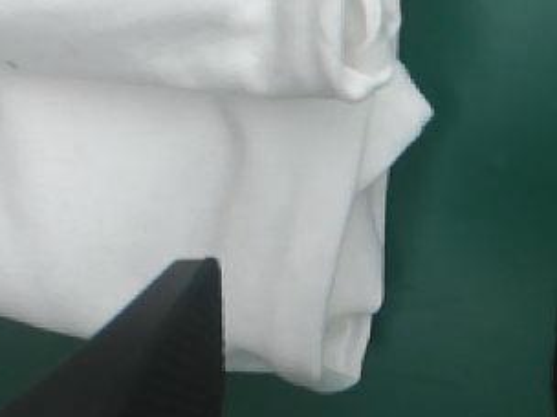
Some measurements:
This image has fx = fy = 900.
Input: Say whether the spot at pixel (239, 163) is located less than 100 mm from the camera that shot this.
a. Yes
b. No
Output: b
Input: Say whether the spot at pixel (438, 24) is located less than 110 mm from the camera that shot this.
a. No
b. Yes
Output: a
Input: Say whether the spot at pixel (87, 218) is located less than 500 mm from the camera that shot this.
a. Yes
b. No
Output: a
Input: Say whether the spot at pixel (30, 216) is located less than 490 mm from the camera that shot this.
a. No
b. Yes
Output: b
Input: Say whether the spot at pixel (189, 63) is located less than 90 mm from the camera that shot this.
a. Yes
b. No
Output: b
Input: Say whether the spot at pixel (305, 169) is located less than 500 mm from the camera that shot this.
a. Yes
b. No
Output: a
